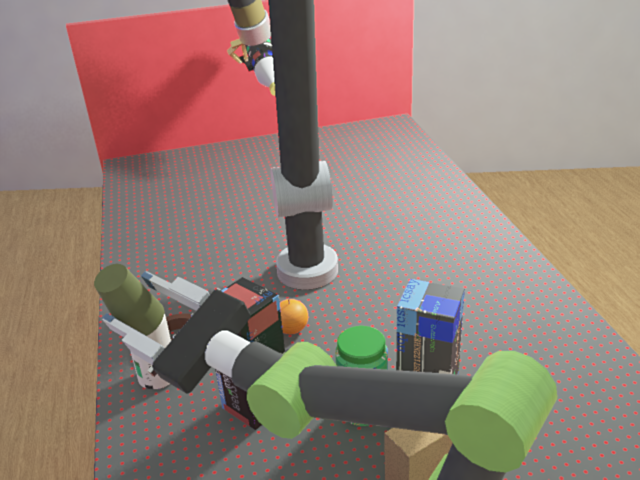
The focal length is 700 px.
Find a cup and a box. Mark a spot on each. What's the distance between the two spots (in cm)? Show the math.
Cup: at (128, 299), depth ~ 88.7 cm
Box: at (429, 328), depth ~ 92.1 cm
Offset in the image plane ~ 39.2 cm
Depth offset = 92.1 - 88.7 = 3.4 cm
Distance = sqrt(offset in the image plane**2 + depth offset**2) = sqrt(39.2**2 + 3.4**2) = 39.3 cm
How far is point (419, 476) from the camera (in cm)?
88.0
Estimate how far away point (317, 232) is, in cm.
126.4
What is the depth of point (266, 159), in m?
1.768
